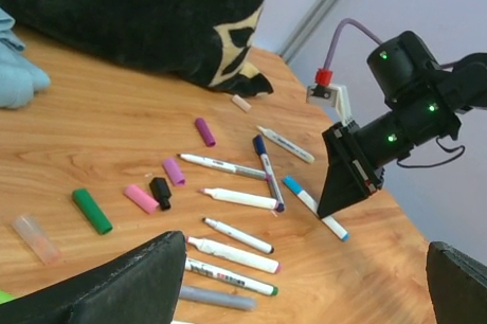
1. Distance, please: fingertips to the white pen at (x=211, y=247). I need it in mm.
Distance is 258 millimetres.
